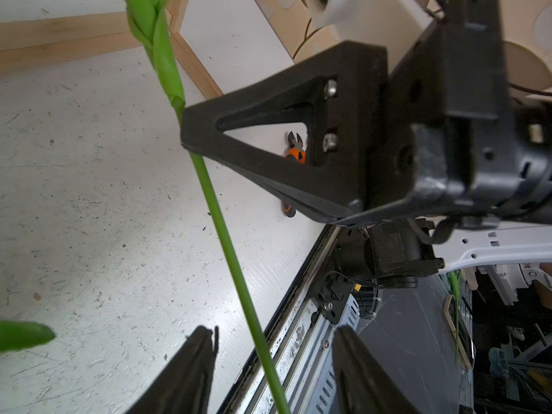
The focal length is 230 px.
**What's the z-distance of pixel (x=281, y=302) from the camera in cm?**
32.3

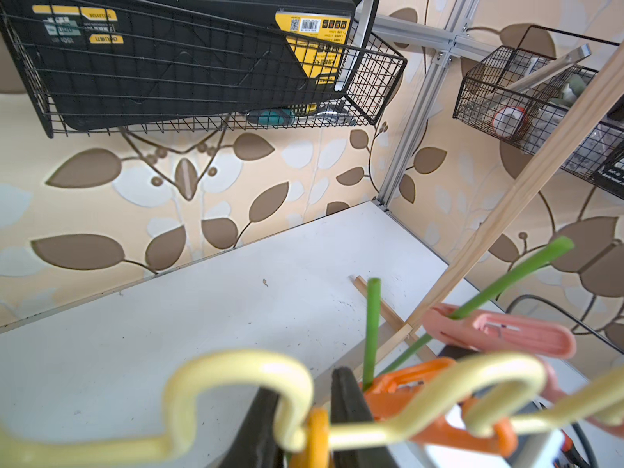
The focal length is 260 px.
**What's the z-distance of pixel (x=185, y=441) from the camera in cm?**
8.1

